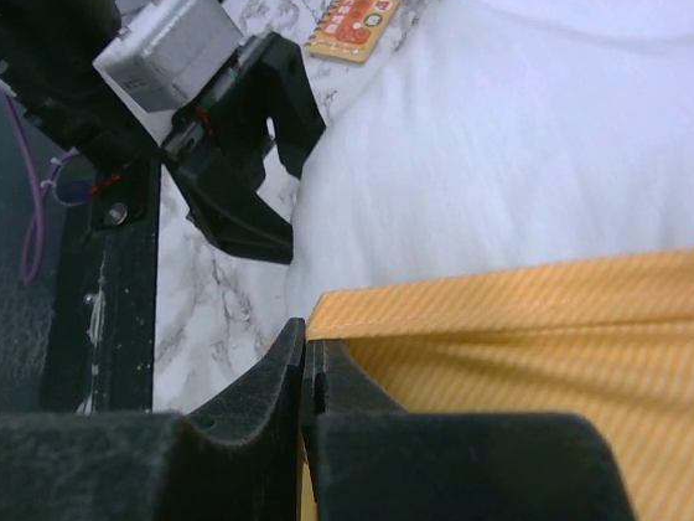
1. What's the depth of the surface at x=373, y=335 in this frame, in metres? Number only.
0.128
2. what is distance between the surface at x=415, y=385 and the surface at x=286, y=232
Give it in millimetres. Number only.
156
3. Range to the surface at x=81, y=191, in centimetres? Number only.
58.9
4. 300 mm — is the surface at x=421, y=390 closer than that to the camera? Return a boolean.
True
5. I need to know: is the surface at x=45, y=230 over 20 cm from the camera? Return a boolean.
True
